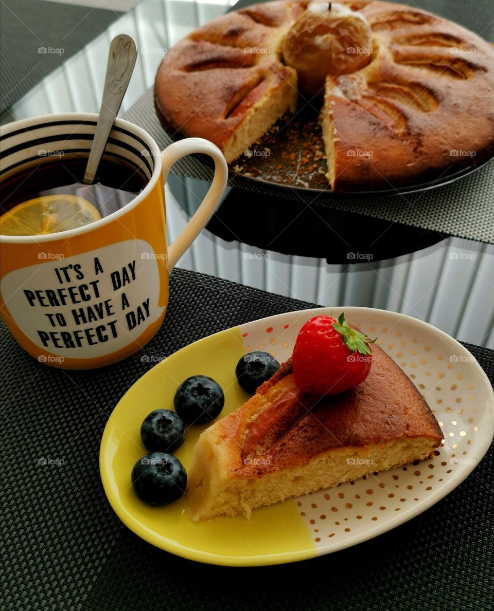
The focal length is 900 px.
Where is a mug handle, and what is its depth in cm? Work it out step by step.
Position in the image: (210, 196)
Endpoints: (170, 271), (201, 138)
Size in pixels = √((201 − 170)² + (271 − 138)²) = 137 px
True size ≈ 6.1 cm
Depth = focal length × true size ÷ size in pixels = 900 × 6.1 ÷ 137 = 40.1 cm
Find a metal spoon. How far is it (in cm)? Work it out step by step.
Position in the image: (110, 97)
Endpoints: (89, 183), (126, 35)
Size in pixels = √((126 − 89)² + (183 − 35)²) = 153 px
True size ≈ 6.3 cm
Depth = focal length × true size ÷ size in pixels = 900 × 6.3 ÷ 153 = 37.1 cm
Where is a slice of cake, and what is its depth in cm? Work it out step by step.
Position in the image: (309, 440)
Endpoints: (190, 479), (426, 404)
Size in pixels = √((426 − 190)² + (479 − 404)²) = 248 px
True size ≈ 9.7 cm
Depth = focal length × true size ÷ size in pixels = 900 × 9.7 ÷ 248 = 35.2 cm
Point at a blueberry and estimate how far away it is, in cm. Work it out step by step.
Position in the image: (158, 478)
Endpoints: (132, 472), (186, 485)
Size in pixels = √((186 − 132)² + (485 − 472)²) = 56 px
True size ≈ 2.1 cm
Depth = focal length × true size ÷ size in pixels = 900 × 2.1 ÷ 56 = 33.8 cm
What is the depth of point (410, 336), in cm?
38.7
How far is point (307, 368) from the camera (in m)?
0.343
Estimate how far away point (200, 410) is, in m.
0.361
